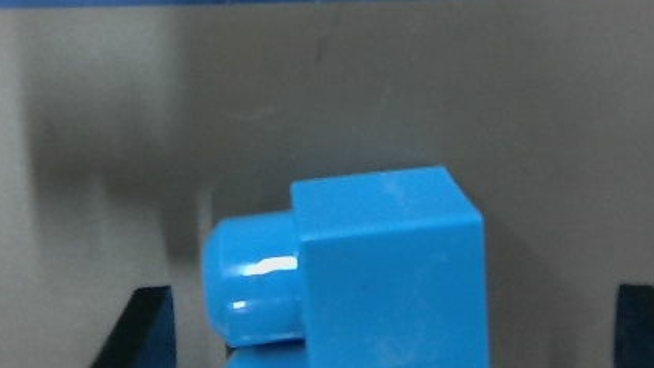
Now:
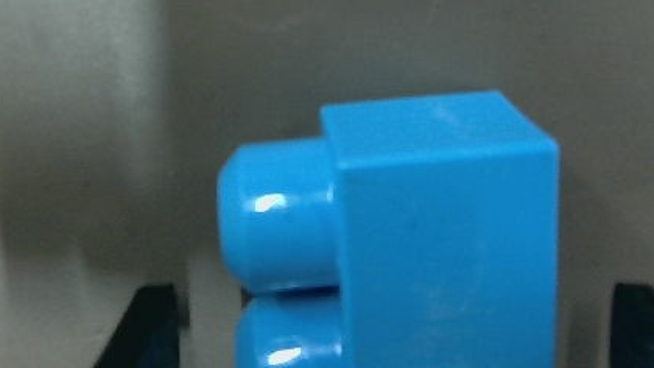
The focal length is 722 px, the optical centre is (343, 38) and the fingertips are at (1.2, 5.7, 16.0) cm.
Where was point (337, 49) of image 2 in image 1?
[304, 132]
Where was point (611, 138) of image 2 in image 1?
[542, 203]
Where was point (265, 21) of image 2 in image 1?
[243, 111]
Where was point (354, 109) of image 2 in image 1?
[319, 185]
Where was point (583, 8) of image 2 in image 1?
[512, 94]
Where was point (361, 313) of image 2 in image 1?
[323, 364]
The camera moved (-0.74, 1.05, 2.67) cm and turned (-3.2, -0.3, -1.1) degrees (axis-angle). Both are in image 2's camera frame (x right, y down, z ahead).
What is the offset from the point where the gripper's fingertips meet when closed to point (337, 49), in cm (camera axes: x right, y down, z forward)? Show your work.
In image 1: (304, 132)
Lens distortion: small
With the camera's turn undone = (304, 132) rotated by (3.2, 0.3, 1.1) degrees = (307, 91)
Disparity in y = 91 - 49 = 42 px
Pixels from centre = 91 - 38 = 53 px
Depth = (focal length * move down - pixels from centre * move ahead) / disparity = (722 * 1.05 - 53 * 2.67) / 42 = (758.1 - 141.51) / 42 = 616.59 / 42 = 14.7 cm
Right of the camera = (x - centre x) * depth / focal length = (337 - 343) * 14.7 / 722 = -0.1 cm
Down from the camera = (y - centre y) * depth / focal length = (49 - 38) * 14.7 / 722 = 0.2 cm
Offset = (right, down, depth) - fingertips = (-0.1, 0.2, 14.7) - (1.2, 5.7, 16.0) = (-1.3, -5.5, -1.3) cm
Is that point where the fingertips would close? no
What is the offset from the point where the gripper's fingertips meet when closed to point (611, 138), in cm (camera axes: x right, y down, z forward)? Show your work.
In image 1: (542, 203)
Lens distortion: small
With the camera's turn undone = (542, 203) rotated by (3.2, 0.3, 1.1) degrees = (541, 165)
Disparity in x = 541 - 611 = -70 px
Pixels from centre = 541 - 343 = 198 px
Depth = (focal length * move right - pixels from centre * move ahead) / disparity = (722 * (-0.74) - 198 * 2.67) / (-70) = (-534.28 - 528.66) / (-70) = -1062.94 / (-70) = 15.2 cm
Right of the camera = (x - centre x) * depth / focal length = (611 - 343) * 15.2 / 722 = 5.6 cm
Down from the camera = (y - centre y) * depth / focal length = (138 - 38) * 15.2 / 722 = 2.1 cm
Offset = (right, down, depth) - fingertips = (5.6, 2.1, 15.2) - (1.2, 5.7, 16.0) = (4.4, -3.6, -0.8) cm
Is that point where the fingertips would close? no
